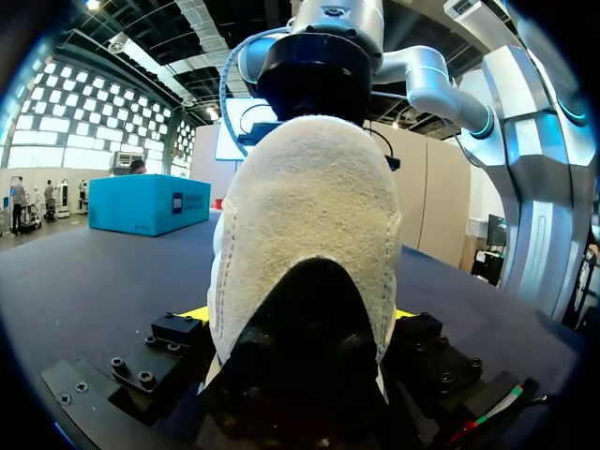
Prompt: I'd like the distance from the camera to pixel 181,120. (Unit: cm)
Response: Roughly 496.7 centimeters.

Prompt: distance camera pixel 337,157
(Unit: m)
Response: Roughly 0.059 meters.

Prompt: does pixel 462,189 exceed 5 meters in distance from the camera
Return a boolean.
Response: False

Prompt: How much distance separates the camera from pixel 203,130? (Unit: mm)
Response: Roughly 2037 millimeters.

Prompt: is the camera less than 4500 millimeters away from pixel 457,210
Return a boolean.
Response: True

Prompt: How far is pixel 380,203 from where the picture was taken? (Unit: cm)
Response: Roughly 6.2 centimeters.

